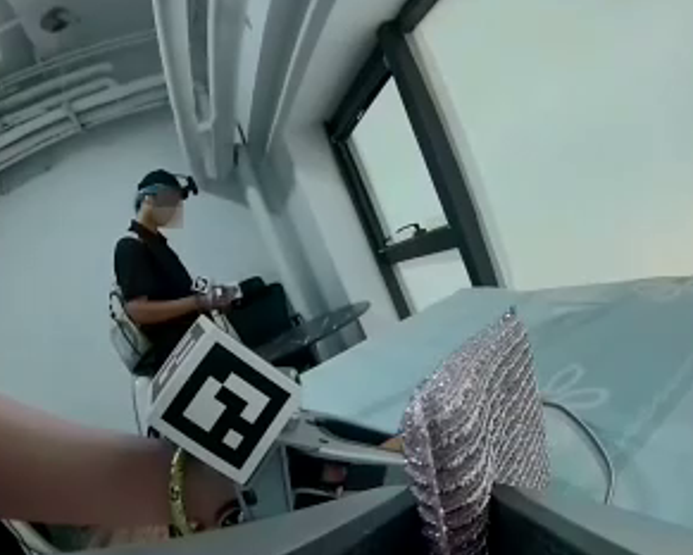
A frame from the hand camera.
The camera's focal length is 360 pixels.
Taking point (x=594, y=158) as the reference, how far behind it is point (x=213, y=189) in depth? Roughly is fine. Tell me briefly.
Point (x=213, y=189) is 227 centimetres farther back.
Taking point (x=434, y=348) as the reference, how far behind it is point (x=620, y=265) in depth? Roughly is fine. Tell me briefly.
Point (x=620, y=265) is 17 centimetres farther back.
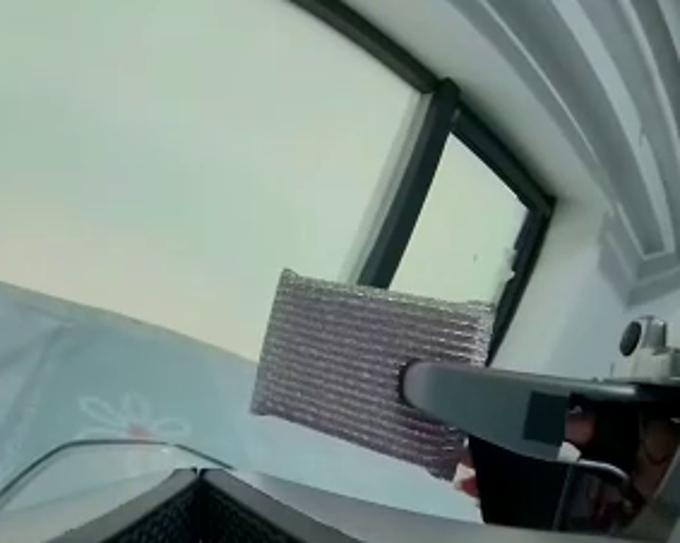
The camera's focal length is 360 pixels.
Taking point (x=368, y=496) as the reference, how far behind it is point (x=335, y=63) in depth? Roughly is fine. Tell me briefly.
Point (x=335, y=63) is 67 centimetres farther back.
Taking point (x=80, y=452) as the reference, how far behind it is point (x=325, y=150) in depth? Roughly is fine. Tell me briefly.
Point (x=325, y=150) is 93 centimetres farther back.
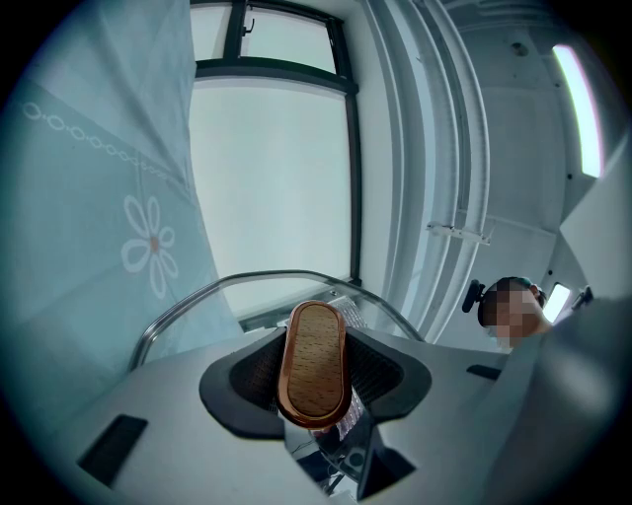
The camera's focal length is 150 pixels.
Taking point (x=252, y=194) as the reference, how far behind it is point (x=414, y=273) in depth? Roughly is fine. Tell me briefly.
Point (x=414, y=273) is 24 centimetres farther back.
